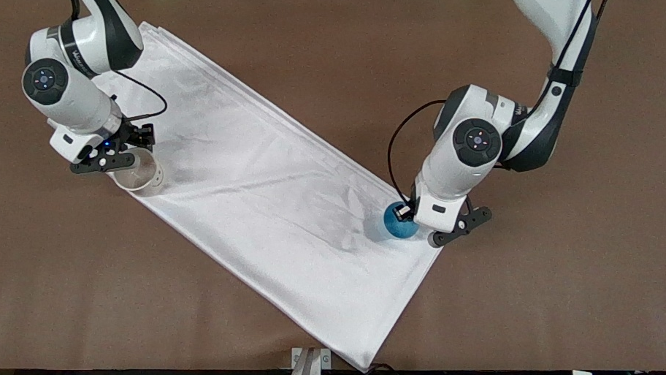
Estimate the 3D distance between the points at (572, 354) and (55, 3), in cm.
143.9
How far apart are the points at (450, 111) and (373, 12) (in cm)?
55.9
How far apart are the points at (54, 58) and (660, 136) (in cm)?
125.7
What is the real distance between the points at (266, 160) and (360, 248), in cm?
28.5
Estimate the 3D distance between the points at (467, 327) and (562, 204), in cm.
34.3
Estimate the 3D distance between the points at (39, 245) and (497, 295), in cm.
98.0
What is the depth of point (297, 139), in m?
1.105
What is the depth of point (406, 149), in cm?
109.9
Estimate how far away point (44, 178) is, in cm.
109.7
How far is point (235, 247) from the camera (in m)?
1.028
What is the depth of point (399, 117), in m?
1.124
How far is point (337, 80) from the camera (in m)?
1.163
